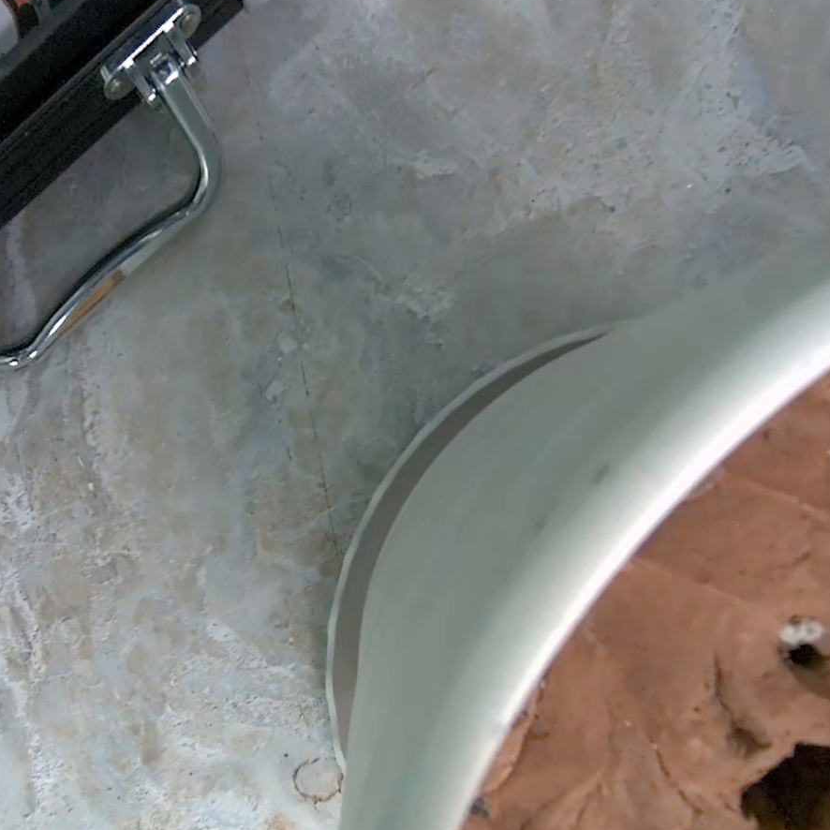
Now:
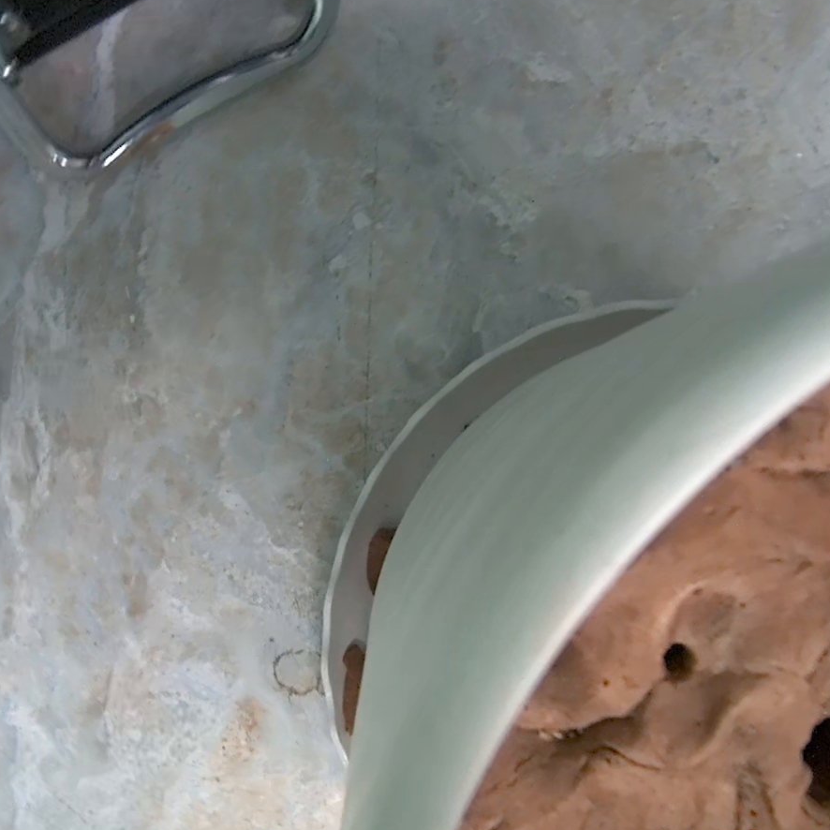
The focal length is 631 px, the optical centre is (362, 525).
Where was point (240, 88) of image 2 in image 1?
[150, 252]
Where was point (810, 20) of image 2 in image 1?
[672, 60]
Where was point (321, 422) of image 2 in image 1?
[290, 541]
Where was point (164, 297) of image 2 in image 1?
[116, 459]
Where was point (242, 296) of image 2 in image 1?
[190, 441]
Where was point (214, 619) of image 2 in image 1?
[227, 749]
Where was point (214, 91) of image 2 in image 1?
[123, 260]
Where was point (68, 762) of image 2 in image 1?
out of view
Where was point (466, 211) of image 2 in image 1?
[385, 312]
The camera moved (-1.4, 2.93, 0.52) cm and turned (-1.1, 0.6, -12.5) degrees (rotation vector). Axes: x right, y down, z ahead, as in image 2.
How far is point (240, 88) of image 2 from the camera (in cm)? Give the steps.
Match in image 1: (150, 252)
Lens distortion: small, but non-square pixels can throw off triangulation
Depth ≈ 20.7 cm
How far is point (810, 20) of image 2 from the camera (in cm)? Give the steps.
Match in image 1: (672, 60)
Lens distortion: small, but non-square pixels can throw off triangulation
Depth ≈ 20.2 cm
